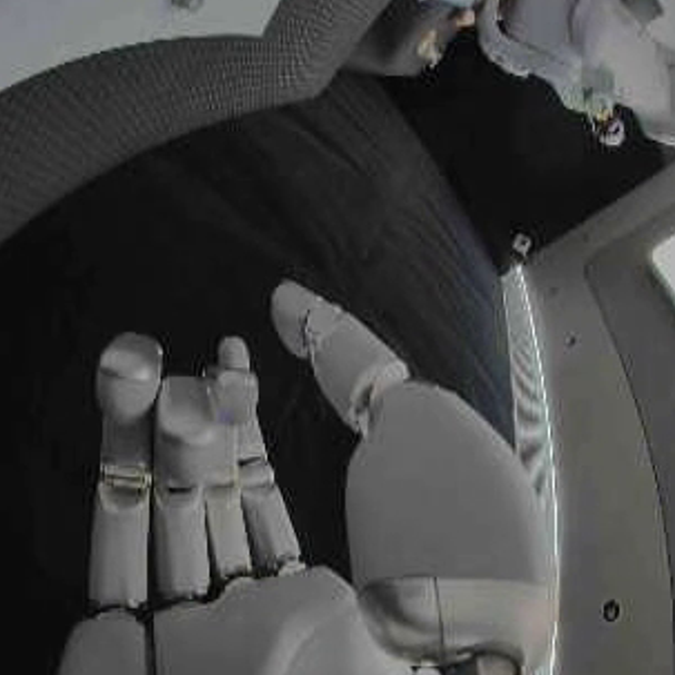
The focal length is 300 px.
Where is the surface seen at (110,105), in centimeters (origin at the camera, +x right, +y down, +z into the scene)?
(-18.2, -16.7, 18.3)

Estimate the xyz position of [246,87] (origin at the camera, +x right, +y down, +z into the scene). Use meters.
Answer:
(-0.123, -0.297, 0.378)

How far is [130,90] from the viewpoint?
194 mm

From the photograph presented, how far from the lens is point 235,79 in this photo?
1.098 ft

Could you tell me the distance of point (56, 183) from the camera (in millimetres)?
176

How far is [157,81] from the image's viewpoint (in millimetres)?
217

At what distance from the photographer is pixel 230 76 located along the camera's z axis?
32.2 centimetres

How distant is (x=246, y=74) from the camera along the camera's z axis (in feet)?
1.143

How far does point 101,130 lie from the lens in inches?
7.55

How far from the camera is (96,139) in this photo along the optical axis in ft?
0.634

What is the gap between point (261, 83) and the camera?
15.91 inches

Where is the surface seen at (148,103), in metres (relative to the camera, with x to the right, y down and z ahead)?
(-0.174, -0.191, 0.227)
